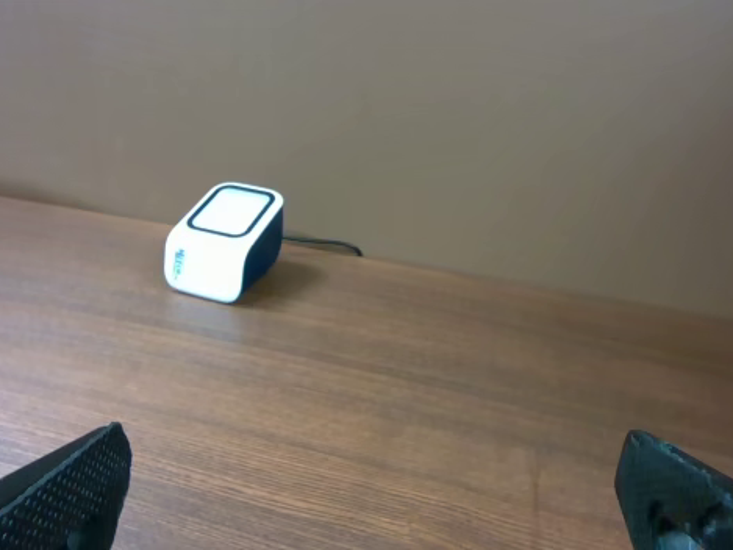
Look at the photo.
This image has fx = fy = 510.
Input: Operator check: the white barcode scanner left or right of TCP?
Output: left
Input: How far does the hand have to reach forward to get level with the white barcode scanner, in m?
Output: 0.388
